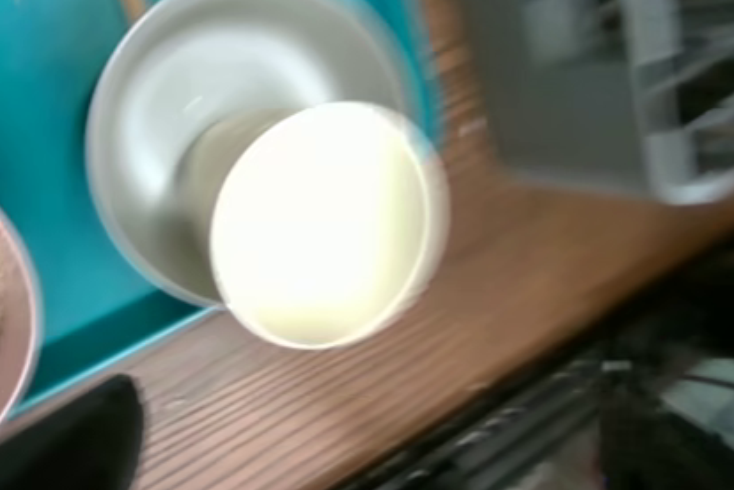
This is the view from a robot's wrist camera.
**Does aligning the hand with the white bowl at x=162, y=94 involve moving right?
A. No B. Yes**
A

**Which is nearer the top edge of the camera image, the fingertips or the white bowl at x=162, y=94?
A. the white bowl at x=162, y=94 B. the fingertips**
A

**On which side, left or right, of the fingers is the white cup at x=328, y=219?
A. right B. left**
B

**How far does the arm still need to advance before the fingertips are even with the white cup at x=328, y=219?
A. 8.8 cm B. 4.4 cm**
A

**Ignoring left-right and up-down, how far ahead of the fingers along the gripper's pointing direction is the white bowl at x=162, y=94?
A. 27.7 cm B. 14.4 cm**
B

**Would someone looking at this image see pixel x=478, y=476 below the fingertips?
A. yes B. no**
A

